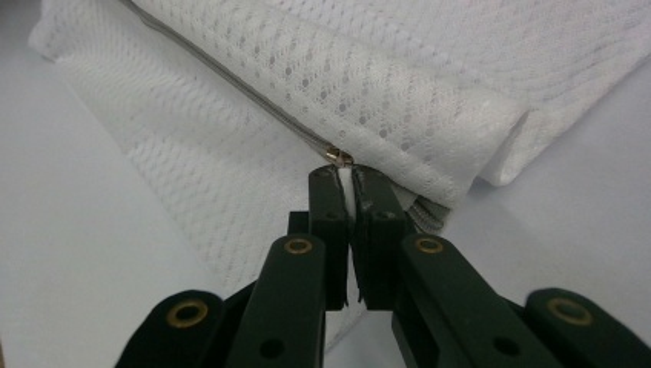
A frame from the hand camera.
In the comparison between point (42, 157) and point (610, 91), the closer to the camera is point (610, 91).
The direct distance between point (610, 91) and point (247, 36) works out to 126 millimetres.
Comparing point (247, 36) with point (82, 241), the object at greater depth is point (82, 241).
In this photo, of point (100, 91) and point (355, 264), the one closer to the camera is point (355, 264).
The camera is separated from point (257, 115) by 148 millimetres.
